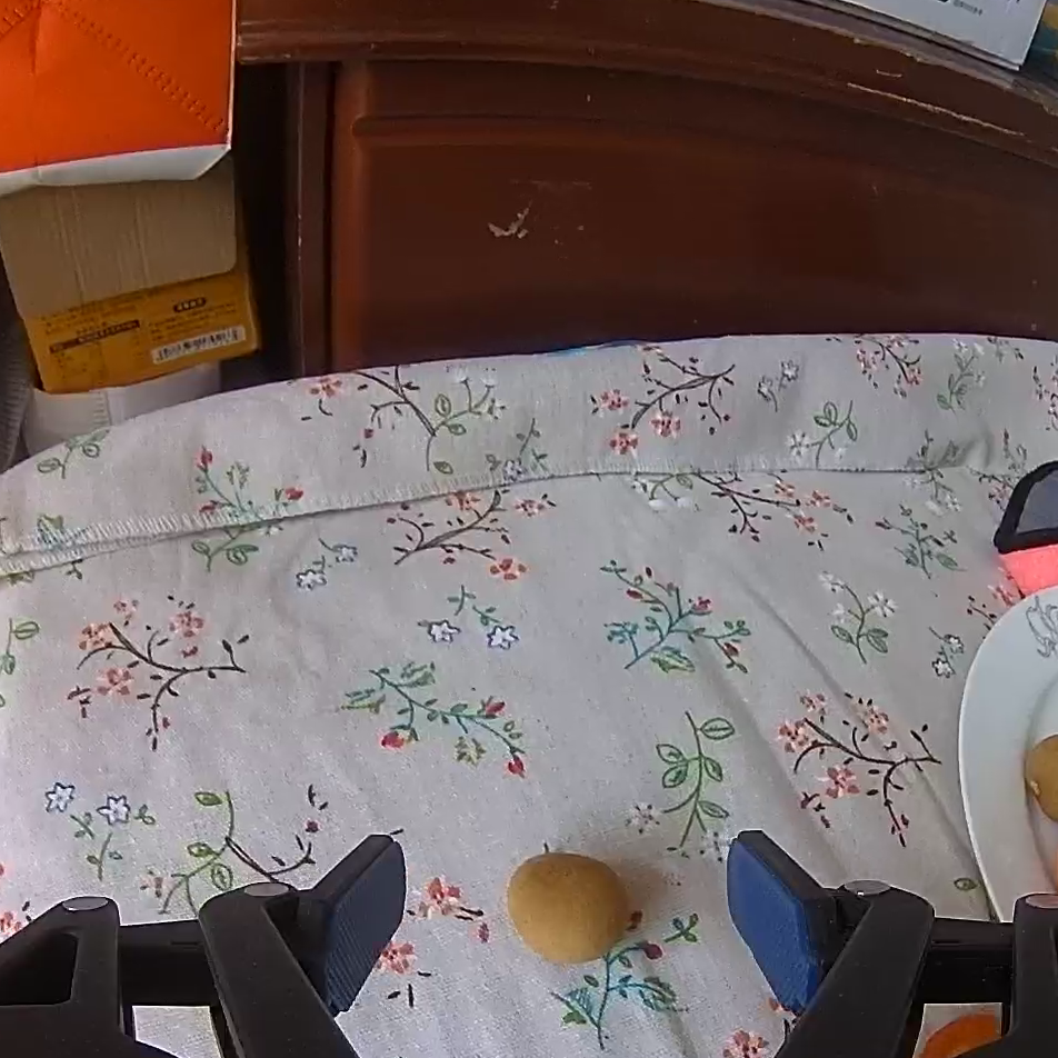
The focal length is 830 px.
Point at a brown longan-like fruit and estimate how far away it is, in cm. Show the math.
Position in the image: (566, 907)
Opposite edges: (514, 932), (626, 880)
Apparent size = √((626 - 514)² + (932 - 880)²) = 123 px
Physical size ≈ 2.9 cm
Depth = focal length · physical size / apparent size = 830 · 2.9 / 123 = 19.6 cm
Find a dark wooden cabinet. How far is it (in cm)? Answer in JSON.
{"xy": [714, 207], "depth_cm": 28.4}
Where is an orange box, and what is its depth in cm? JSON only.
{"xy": [47, 40], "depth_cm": 21.0}
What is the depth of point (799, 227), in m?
0.301
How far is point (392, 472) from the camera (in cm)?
27.9
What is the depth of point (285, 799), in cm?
21.1
